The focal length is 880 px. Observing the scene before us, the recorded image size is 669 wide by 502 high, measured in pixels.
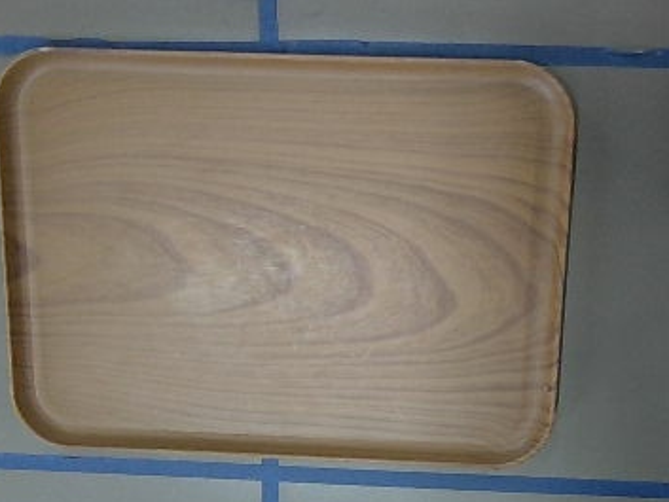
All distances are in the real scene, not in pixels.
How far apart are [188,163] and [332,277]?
0.326 feet

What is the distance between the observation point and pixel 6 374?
52.3 centimetres

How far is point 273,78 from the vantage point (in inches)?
18.79

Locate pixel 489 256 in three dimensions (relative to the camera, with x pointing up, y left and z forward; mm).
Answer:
(-3, -85, 476)

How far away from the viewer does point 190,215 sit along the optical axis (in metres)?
0.495

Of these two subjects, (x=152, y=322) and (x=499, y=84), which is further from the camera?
(x=152, y=322)

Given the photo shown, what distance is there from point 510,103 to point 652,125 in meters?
0.076

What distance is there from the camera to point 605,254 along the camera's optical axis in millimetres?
469

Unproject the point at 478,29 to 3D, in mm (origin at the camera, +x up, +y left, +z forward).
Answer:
(115, -75, 460)

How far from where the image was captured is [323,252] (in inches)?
19.22

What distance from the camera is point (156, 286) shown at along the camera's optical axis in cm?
50.3

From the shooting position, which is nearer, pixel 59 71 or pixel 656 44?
pixel 656 44

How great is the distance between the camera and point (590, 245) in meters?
0.469

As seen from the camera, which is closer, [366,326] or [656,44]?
[656,44]

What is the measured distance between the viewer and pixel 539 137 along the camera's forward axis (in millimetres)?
464

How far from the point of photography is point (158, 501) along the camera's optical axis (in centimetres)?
52.4

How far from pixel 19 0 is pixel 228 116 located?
0.408 ft

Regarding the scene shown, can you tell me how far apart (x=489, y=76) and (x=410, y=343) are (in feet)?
0.496

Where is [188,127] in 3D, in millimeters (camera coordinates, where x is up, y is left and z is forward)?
(66, 78, 488)

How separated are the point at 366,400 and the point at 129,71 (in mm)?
221

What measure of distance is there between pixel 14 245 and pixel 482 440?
28.6cm
